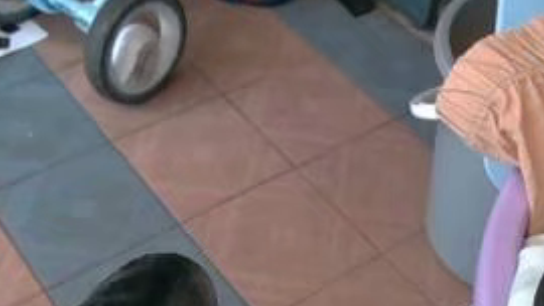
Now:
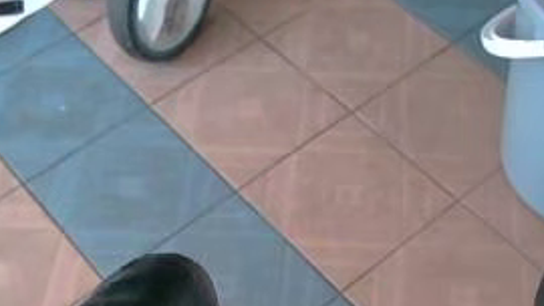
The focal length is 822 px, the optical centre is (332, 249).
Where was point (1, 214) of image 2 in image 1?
out of view
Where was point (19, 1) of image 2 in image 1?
[6, 38]
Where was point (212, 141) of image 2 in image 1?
[163, 178]
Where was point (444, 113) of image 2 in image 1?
[378, 177]
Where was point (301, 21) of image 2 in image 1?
[260, 84]
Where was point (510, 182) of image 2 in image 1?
[431, 243]
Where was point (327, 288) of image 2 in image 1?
out of view
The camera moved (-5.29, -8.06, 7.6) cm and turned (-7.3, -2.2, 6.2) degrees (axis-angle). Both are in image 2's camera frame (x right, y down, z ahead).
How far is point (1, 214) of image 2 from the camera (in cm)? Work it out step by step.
Same point in image 1: out of view, so can't triangulate
Depth ≈ 99.4 cm
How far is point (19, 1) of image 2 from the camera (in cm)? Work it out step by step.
Same point in image 1: (6, 38)
Lens distortion: small
Without the rotation = (6, 38) rotated by (7.3, 2.2, -6.2) degrees = (3, -37)
Parallax in y = -37 - 1 = -38 px
Pixels from centre = -37 - 249 = -286 px
Depth = (focal length * move down - pixels from centre * move ahead) / parallax = (822 * (-8.06) - (-286) * 7.6) / (-38) = (-6625.32 - (-2173.6)) / (-38) = -4451.72 / (-38) = 117.2 cm
